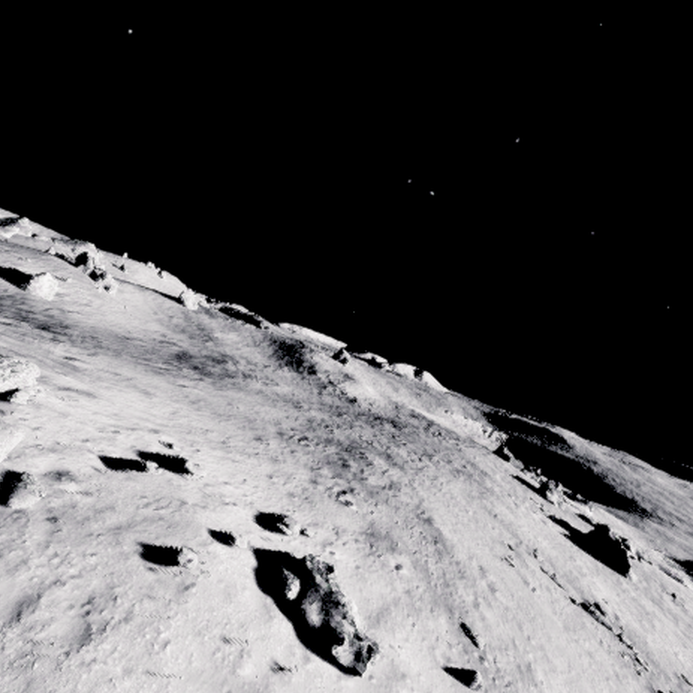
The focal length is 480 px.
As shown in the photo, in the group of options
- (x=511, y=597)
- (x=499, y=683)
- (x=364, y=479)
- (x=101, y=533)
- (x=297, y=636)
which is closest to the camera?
(x=101, y=533)

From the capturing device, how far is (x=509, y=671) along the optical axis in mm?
16564

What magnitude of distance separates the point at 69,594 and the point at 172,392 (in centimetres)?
1963

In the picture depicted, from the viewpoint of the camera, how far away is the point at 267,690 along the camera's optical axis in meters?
9.43

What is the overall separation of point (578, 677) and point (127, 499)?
19.7 m

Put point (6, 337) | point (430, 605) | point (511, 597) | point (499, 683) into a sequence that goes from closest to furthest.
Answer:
point (499, 683), point (430, 605), point (6, 337), point (511, 597)

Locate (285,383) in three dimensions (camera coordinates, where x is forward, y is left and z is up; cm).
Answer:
(5928, 747, -478)

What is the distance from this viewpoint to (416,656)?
45.8 ft

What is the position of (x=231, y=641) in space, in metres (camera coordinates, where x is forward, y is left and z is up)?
(9.93, 2.36, -6.09)

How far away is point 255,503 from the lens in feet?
54.4

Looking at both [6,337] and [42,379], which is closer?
[42,379]

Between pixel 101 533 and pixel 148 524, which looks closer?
pixel 101 533

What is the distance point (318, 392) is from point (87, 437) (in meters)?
50.0

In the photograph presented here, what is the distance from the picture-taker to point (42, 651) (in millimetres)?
7835

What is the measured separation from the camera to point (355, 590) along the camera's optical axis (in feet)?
49.4

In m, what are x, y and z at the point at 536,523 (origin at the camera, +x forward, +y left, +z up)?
(41.28, -16.65, -15.55)

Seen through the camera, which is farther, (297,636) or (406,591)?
(406,591)

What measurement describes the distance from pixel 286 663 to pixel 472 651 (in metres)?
8.87

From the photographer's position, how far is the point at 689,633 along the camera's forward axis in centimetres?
3544

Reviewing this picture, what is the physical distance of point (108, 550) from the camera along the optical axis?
33.6 ft

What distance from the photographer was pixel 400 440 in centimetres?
4733

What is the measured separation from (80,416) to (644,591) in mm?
46349

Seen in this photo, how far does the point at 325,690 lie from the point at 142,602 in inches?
174
